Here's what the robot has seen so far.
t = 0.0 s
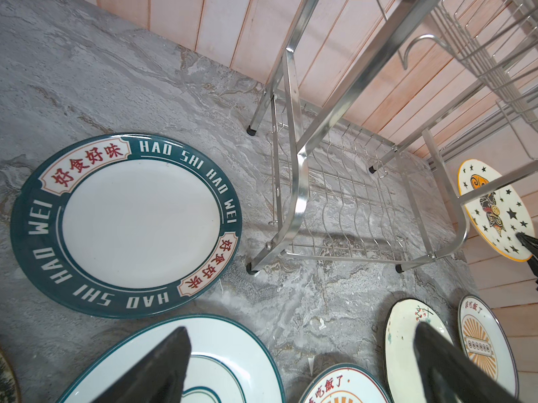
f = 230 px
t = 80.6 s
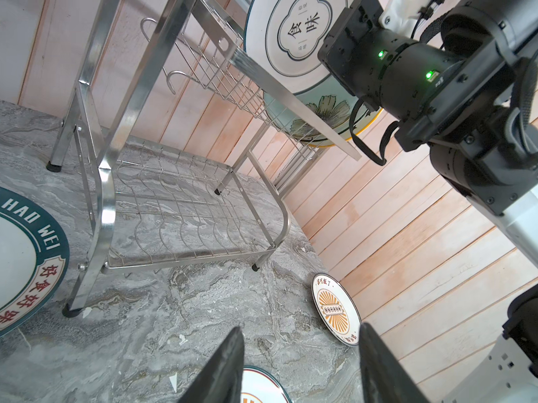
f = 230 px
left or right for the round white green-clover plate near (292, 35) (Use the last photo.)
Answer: left
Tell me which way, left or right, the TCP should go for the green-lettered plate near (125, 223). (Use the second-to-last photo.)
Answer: left
